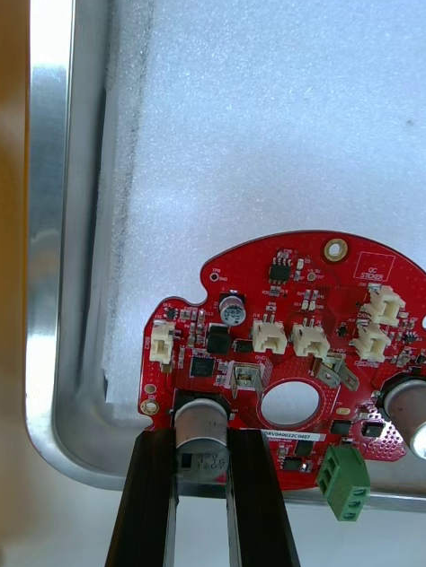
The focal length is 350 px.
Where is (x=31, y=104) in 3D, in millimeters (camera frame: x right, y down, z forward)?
(-52, -52, 98)

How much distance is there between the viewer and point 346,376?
0.129 meters

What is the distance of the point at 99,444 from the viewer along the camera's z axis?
0.522ft

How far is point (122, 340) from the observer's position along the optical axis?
155mm

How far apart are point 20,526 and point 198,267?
7.52 inches

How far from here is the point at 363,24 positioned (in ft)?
0.379

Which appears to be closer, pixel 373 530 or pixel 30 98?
pixel 30 98

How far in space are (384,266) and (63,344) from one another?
0.390 feet

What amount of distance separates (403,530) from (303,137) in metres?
0.267

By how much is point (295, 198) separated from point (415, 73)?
5.9 centimetres

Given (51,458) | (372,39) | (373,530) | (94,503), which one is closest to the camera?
(372,39)

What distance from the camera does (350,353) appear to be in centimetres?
12.6

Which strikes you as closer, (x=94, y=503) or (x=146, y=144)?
(x=146, y=144)

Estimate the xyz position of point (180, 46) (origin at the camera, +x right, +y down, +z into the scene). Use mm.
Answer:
(-11, -78, 112)

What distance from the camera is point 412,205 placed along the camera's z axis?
14.3cm

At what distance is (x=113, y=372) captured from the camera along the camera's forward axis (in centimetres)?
16.1

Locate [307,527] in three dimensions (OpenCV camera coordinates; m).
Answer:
(0.061, 0.157, 0.229)

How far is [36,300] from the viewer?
12.3cm

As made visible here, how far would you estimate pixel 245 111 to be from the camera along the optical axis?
12.2 cm

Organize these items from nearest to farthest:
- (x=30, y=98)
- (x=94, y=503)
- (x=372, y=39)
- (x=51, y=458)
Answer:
(x=30, y=98)
(x=372, y=39)
(x=51, y=458)
(x=94, y=503)

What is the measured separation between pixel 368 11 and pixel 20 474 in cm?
25.4

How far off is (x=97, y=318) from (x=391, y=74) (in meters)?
0.145

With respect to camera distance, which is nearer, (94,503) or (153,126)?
(153,126)
